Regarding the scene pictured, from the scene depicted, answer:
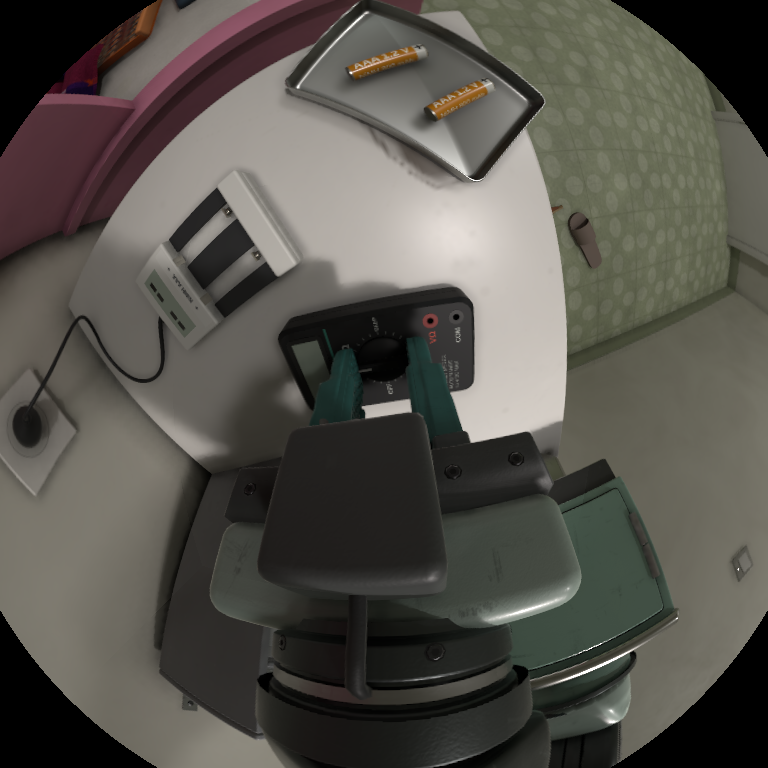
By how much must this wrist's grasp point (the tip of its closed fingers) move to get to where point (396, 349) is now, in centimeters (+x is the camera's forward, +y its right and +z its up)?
(-0.5, 0.7, 0.7)

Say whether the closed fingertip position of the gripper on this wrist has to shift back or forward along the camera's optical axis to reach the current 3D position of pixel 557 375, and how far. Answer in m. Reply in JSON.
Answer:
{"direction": "forward", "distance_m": 0.043}

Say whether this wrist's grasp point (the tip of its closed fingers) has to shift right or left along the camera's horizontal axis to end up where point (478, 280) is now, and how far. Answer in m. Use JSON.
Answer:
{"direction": "right", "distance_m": 0.060}

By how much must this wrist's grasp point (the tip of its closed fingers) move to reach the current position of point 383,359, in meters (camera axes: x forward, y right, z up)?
(-0.003, 0.000, 0.002)

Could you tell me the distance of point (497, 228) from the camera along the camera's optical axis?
0.435 ft

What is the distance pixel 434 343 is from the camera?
155mm

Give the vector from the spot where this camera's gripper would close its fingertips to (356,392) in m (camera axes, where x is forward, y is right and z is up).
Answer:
(-0.016, -0.014, -0.017)

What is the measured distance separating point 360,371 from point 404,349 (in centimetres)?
2.8

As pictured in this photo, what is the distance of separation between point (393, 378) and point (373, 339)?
2.9cm

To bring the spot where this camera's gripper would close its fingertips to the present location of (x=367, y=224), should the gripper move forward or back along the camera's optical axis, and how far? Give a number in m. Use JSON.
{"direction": "back", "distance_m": 0.025}

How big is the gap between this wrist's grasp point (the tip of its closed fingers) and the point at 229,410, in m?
0.159

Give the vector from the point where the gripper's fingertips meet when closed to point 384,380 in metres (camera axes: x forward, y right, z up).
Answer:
(0.009, 0.001, -0.010)

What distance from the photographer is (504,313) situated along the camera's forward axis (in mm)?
167

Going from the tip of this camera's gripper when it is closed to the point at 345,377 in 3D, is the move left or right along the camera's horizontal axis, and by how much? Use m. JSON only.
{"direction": "left", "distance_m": 0.018}

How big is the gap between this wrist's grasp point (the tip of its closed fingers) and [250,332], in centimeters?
9.9

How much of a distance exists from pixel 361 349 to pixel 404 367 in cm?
2.8

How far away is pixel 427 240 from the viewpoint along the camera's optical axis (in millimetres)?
139

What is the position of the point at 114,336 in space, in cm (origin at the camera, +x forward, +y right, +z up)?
(16.2, -25.9, 4.6)

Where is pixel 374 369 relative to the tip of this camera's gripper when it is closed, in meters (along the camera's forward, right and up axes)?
(-0.003, -0.005, -0.004)

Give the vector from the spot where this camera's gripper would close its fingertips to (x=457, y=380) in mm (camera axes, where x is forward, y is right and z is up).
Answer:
(14, 48, -10)
